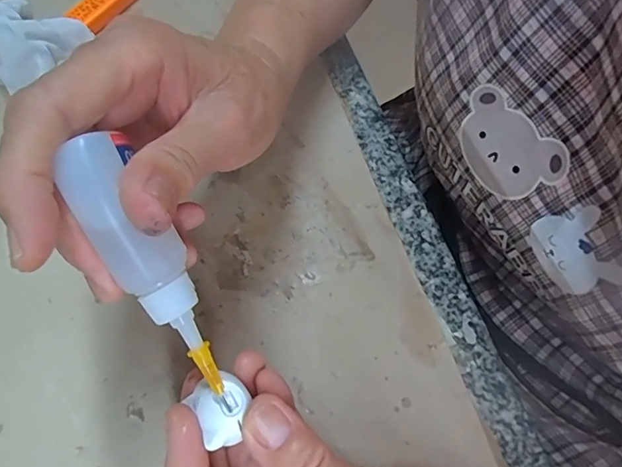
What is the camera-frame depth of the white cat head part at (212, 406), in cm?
16.2
